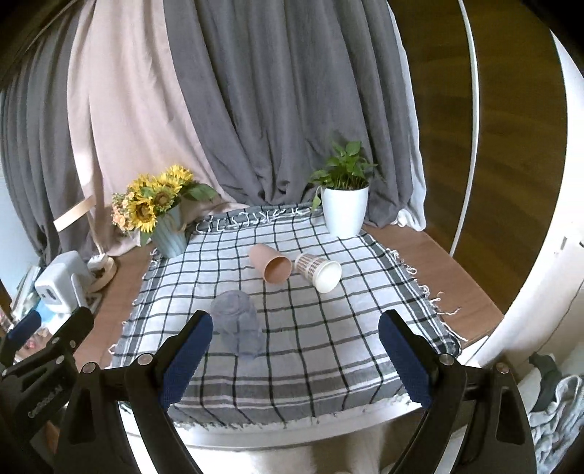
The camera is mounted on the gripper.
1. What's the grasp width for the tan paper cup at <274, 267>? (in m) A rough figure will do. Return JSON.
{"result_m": 0.06}
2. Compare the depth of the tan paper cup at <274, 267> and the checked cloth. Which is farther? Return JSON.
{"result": "tan paper cup"}
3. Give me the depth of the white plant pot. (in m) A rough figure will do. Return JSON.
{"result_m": 0.61}
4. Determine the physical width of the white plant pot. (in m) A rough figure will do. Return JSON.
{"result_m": 0.12}
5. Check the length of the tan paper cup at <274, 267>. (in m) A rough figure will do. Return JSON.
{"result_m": 0.12}
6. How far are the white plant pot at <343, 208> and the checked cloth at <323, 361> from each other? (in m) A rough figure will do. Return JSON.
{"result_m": 0.41}
